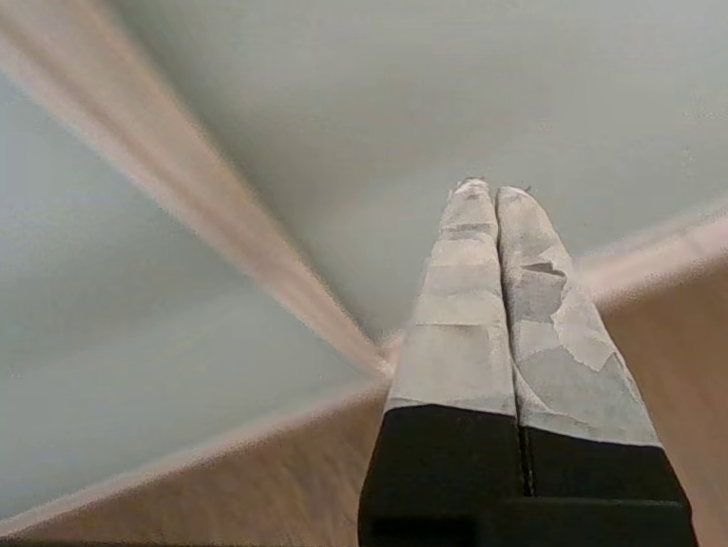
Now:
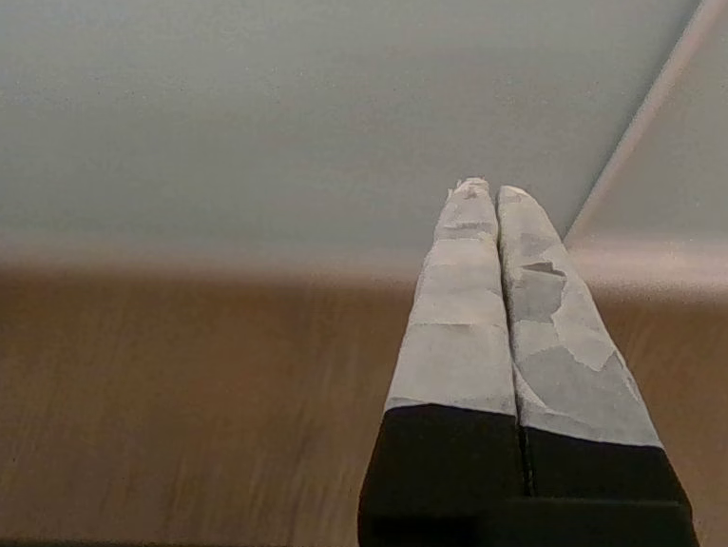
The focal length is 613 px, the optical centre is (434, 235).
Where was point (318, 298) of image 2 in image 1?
[164, 500]
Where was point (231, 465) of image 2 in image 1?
out of view
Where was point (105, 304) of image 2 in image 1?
out of view
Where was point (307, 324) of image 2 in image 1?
[163, 532]
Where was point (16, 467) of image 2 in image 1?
out of view
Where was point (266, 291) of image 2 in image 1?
[109, 518]
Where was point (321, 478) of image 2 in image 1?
out of view
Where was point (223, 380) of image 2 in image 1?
out of view
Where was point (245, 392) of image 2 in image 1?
out of view
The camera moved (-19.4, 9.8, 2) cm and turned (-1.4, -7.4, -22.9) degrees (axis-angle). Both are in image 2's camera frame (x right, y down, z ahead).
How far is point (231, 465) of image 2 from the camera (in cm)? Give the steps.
In image 1: out of view, so can't triangulate
Estimated depth ≈ 74.3 cm
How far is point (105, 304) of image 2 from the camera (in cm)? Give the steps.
In image 1: out of view, so can't triangulate
Estimated depth ≈ 81.7 cm
